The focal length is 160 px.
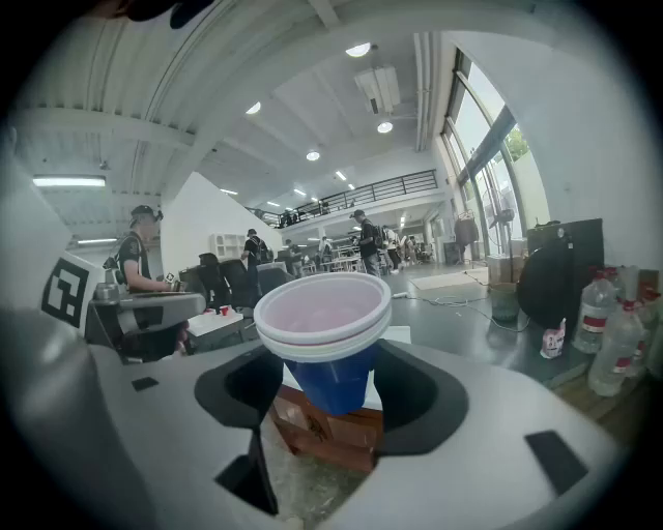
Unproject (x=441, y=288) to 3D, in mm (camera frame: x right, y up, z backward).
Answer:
(1944, -477, -2403)

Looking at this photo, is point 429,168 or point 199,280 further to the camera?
point 429,168

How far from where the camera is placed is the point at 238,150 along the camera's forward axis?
4.837 m

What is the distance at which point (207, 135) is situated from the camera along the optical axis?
118.2 centimetres

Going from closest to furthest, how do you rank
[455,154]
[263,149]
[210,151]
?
[455,154] → [210,151] → [263,149]

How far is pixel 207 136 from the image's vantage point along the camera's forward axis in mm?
1209

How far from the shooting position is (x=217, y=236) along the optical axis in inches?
133.02

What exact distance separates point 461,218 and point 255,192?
28.595 feet

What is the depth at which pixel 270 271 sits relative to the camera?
5.064 ft

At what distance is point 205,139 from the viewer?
1.218 meters

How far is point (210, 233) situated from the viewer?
126.51 inches

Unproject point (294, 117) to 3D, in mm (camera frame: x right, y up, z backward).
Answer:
(-1239, 4907, -4161)

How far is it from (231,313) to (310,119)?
6.154 metres

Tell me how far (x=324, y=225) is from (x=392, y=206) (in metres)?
2.756

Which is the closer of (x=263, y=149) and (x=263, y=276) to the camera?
(x=263, y=276)

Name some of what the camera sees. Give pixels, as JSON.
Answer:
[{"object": "cup", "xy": [329, 353]}]

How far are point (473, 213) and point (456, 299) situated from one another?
9.580 ft

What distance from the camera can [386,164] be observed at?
5.241 meters
